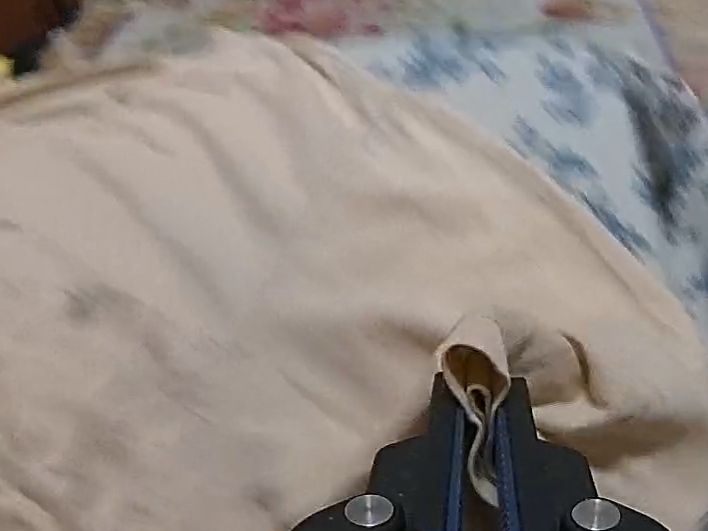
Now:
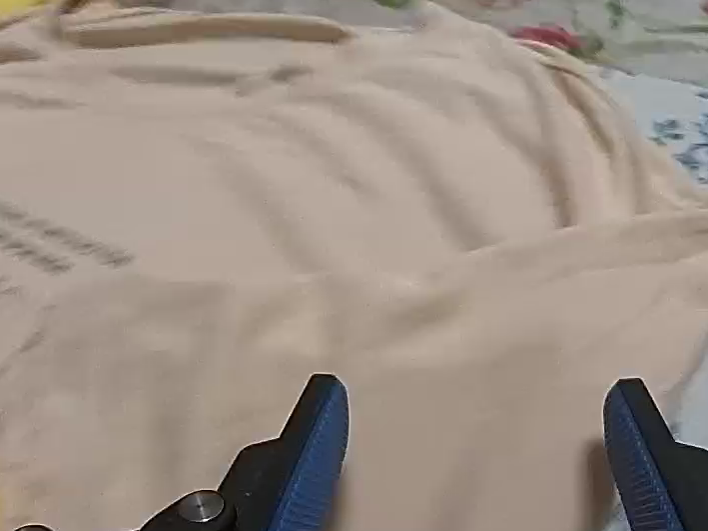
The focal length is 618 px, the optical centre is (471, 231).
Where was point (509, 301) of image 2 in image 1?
[239, 187]
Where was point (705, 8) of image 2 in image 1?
[543, 9]
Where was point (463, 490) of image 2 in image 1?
[197, 292]
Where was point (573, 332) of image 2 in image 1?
[277, 194]
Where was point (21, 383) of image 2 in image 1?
out of view
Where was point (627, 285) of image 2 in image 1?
[320, 163]
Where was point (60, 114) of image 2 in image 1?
out of view
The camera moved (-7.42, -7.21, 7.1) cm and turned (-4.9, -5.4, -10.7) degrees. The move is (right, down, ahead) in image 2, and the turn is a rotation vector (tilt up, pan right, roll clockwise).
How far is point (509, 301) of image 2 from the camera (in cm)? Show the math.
Match in image 1: (239, 187)
Lens distortion: too large to triangulate
Depth by eye ≈ 16.8 cm
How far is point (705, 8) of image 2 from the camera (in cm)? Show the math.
Match in image 1: (543, 9)
Lens distortion: too large to triangulate
Depth by eye ≈ 85.3 cm
